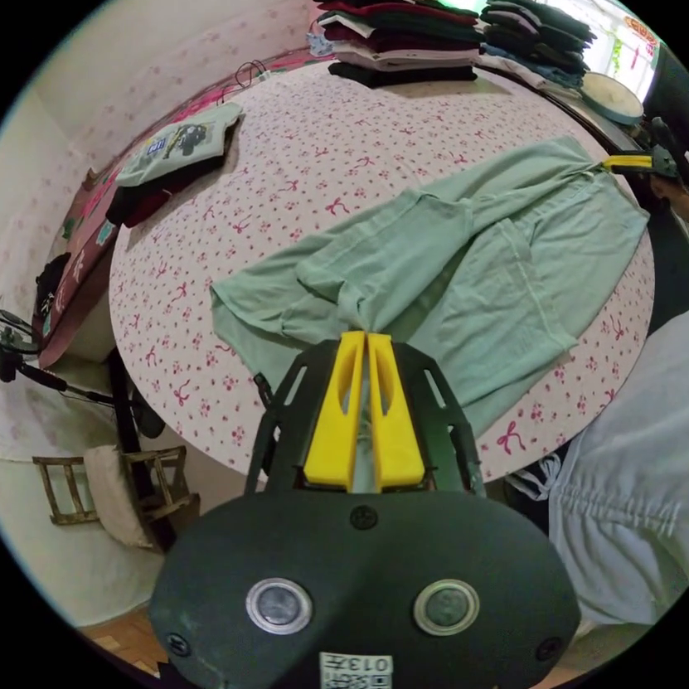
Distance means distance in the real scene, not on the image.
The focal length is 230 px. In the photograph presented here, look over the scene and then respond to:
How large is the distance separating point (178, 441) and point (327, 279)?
1.634 metres

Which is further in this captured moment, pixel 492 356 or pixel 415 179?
pixel 415 179

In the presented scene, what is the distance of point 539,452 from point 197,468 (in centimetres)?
165.3

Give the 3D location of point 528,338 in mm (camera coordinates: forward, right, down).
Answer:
(199, 194, -5)

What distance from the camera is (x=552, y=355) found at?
179mm

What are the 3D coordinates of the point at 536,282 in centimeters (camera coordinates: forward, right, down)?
(20.8, 22.3, -7.2)

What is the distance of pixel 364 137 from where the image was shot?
32.5 centimetres

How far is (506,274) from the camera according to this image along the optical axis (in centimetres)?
21.2

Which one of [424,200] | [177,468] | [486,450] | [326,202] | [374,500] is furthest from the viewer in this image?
[177,468]

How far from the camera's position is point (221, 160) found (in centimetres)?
35.8

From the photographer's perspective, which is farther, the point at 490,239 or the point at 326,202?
the point at 326,202

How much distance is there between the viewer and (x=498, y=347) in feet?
0.668

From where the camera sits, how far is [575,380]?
0.183m

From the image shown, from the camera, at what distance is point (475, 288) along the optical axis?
0.694 ft

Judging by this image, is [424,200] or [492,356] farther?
[424,200]

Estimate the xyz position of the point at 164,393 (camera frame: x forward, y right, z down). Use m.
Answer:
(0.277, -0.260, 0.071)

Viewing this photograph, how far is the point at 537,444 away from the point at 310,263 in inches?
12.78

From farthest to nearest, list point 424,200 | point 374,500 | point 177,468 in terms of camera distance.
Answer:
point 177,468 > point 424,200 > point 374,500

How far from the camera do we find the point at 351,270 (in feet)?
0.797

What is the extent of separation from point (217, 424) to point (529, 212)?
49.8 cm

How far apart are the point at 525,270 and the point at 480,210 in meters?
0.093

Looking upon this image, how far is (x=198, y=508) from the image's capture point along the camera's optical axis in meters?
1.125

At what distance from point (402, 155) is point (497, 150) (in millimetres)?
188
